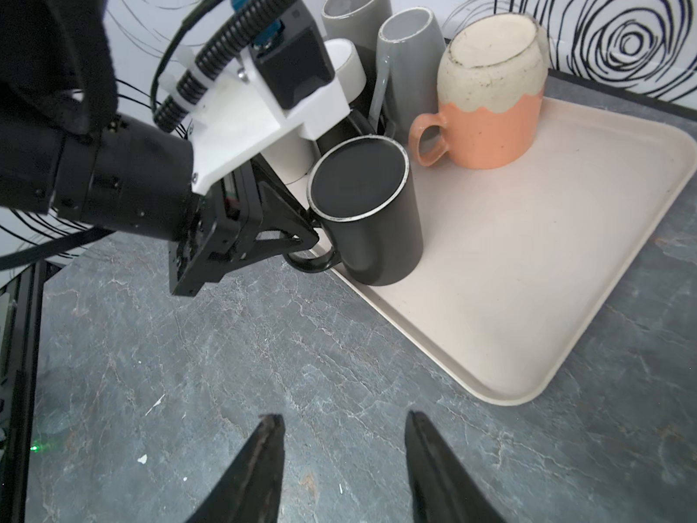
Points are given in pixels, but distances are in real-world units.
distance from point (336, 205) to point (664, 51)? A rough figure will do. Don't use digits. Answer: thirty-five centimetres
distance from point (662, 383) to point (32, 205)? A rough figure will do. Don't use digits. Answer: thirty-five centimetres
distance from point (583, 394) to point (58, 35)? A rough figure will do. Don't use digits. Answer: thirty-one centimetres
